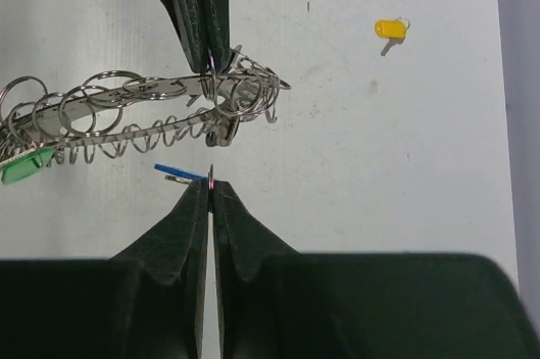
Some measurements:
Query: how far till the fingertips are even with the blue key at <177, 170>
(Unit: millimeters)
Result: approx. 150 millimeters
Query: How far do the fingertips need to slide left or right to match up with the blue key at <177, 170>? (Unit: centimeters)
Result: 3.7 centimeters left
